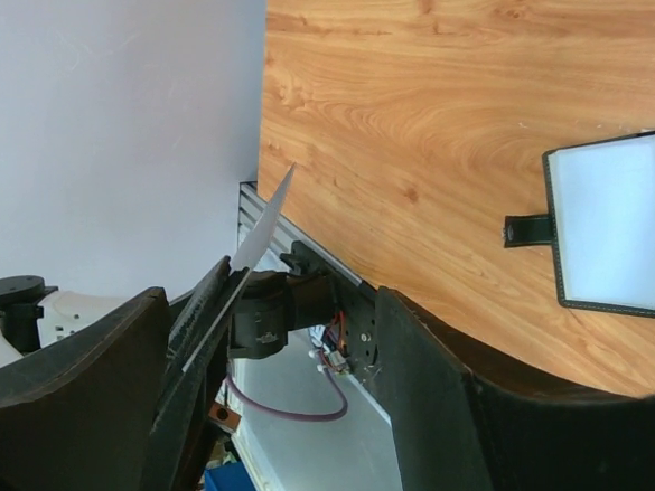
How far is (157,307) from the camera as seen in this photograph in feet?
0.408

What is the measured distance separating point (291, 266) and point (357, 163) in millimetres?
185

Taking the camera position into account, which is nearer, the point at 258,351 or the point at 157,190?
the point at 258,351

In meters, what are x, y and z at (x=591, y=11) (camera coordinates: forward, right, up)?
(0.300, 0.155, 0.138)

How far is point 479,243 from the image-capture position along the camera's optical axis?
15.61 inches

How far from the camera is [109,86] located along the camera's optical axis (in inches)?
24.71

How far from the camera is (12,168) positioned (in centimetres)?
60.5

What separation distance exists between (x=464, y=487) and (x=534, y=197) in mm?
303

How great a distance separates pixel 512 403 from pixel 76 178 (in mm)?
714

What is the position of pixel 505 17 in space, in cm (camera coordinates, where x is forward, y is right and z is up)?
(34.8, 12.3, 16.0)

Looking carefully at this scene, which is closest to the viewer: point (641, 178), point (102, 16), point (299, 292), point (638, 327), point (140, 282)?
point (641, 178)

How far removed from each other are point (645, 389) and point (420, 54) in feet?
0.968

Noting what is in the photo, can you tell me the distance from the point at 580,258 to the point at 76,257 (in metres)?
0.665

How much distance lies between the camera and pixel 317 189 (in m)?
0.600

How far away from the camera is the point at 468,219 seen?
40.2cm

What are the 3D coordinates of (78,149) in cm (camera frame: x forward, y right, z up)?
(64.0, -35.1, 13.6)

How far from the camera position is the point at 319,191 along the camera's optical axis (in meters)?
0.597

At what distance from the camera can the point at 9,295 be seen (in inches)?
17.73

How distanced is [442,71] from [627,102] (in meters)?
0.149

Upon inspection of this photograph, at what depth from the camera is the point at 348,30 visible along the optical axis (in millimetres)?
502

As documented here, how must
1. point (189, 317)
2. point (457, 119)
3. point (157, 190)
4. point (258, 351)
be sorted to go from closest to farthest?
point (189, 317) → point (457, 119) → point (258, 351) → point (157, 190)

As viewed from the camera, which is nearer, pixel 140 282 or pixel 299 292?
pixel 299 292

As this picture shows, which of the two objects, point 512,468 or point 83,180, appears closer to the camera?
point 512,468
